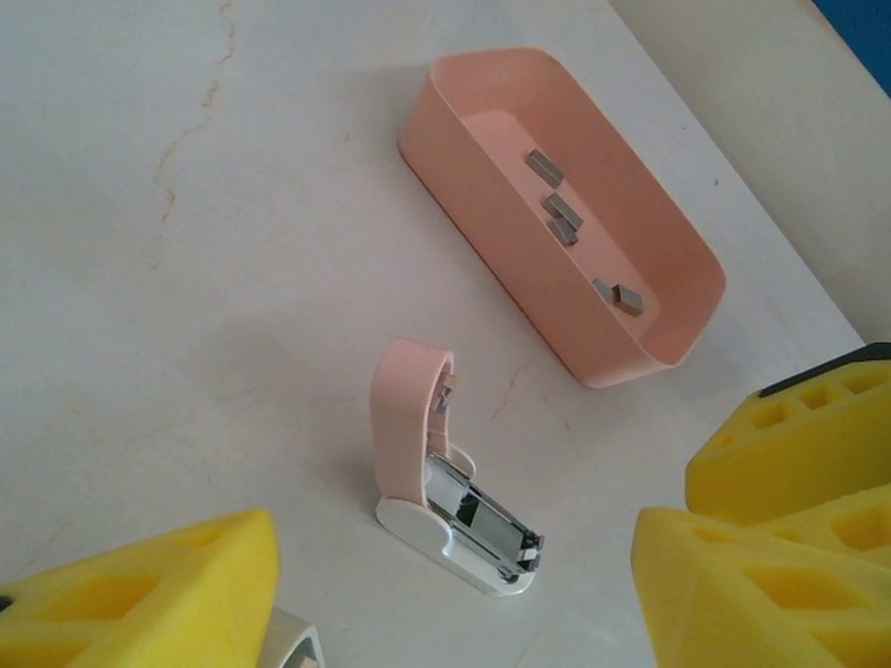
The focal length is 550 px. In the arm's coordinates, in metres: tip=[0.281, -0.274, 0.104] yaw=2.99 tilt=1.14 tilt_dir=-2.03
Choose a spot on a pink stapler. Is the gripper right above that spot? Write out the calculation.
Pink stapler: pixel (408, 418)
Where the gripper would land: (285, 604)
Offset right in the picture: about 0.005 m
Offset up in the picture: about 0.035 m
Picture right, in the arm's axes = (cos(yaw), sin(yaw)) = (cos(2.99), sin(2.99)) = (-0.989, 0.151)
Picture up, in the arm's axes = (-sin(yaw), cos(yaw)) = (-0.151, -0.989)
Move = offset right * picture right + offset up * picture up = 0.005 * (-0.989, 0.151) + 0.035 * (-0.151, -0.989) = (-0.010, -0.034) m
Goal = tip + move = (0.281, -0.274) + (-0.010, -0.034) = (0.271, -0.308) m
Distance to move = sqrt((-0.010)^2 + (-0.034)^2) = 0.035 m
Lined up (within 0.02 m)? 0.035 >= 0.02, so no
